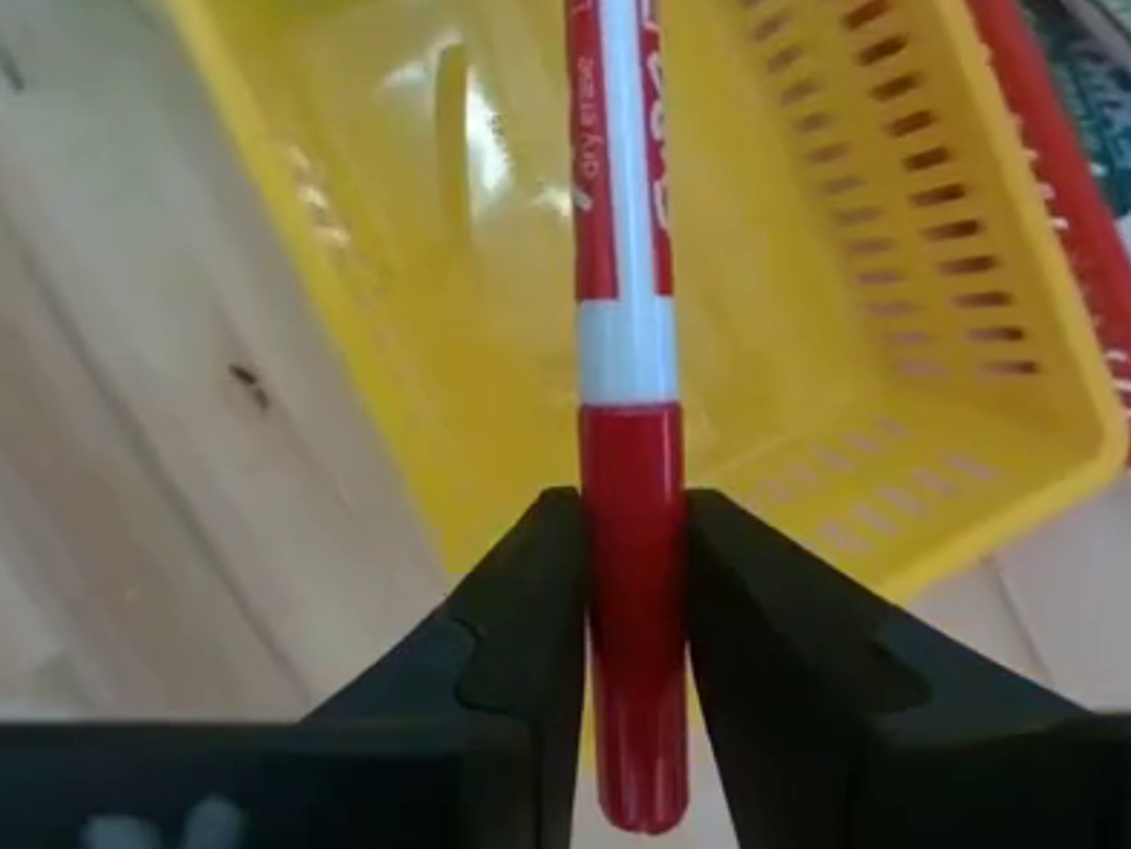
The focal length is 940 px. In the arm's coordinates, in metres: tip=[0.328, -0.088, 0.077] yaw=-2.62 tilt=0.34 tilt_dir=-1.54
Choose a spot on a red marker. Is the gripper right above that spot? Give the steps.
Red marker: at (625, 343)
Spot straight below the gripper: (630, 516)
Offset right in the picture ≈ -0.003 m
Offset up in the picture ≈ 0.020 m
Picture right, in the arm's axes = (cos(yaw), sin(yaw)) = (cos(-2.62), sin(-2.62)) = (-0.867, -0.498)
Picture up, in the arm's axes = (-sin(yaw), cos(yaw)) = (0.498, -0.867)
Move = offset right × picture right + offset up × picture up = -0.003 × (-0.867, -0.498) + 0.020 × (0.498, -0.867) = (0.013, -0.016) m
Goal = tip + move = (0.328, -0.088) + (0.013, -0.016) = (0.341, -0.104) m
Distance to move = √(0.013² + (-0.016)²) = 0.021 m
Lined up (within 0.02 m)? 0.021 ≥ 0.02, so no
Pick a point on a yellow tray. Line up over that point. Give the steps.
Yellow tray: at (905, 421)
Spot straight below the gripper: (630, 516)
Offset right in the picture ≈ 0.081 m
Offset up in the picture ≈ -0.001 m
Picture right, in the arm's axes = (cos(yaw), sin(yaw)) = (cos(-2.62), sin(-2.62)) = (-0.867, -0.498)
Picture up, in the arm's axes = (-sin(yaw), cos(yaw)) = (0.498, -0.867)
Move = offset right × picture right + offset up × picture up = 0.081 × (-0.867, -0.498) + (-0.001) × (0.498, -0.867) = (-0.071, -0.039) m
Goal = tip + move = (0.328, -0.088) + (-0.071, -0.039) = (0.257, -0.127) m
Distance to move = √((-0.071)² + (-0.039)²) = 0.081 m
Already lined up (within 0.02 m)? 0.081 ≥ 0.02, so no
